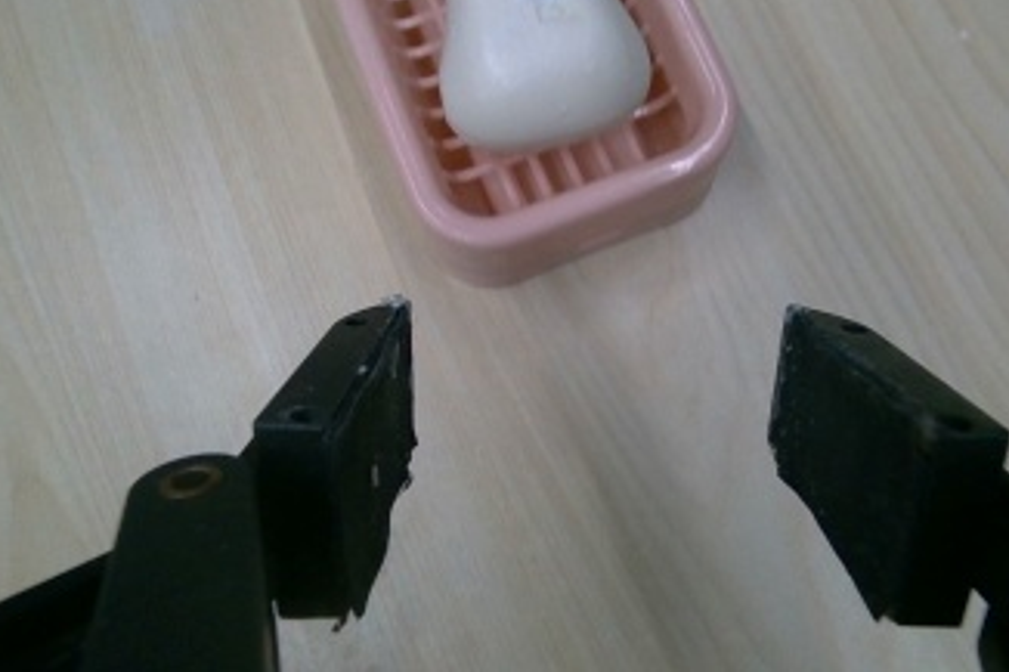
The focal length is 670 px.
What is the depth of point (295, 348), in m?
0.185
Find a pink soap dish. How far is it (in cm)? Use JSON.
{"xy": [521, 212], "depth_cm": 15.9}
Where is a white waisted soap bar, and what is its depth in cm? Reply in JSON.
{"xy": [546, 75], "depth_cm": 15.0}
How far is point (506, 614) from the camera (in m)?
0.171
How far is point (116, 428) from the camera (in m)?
0.182
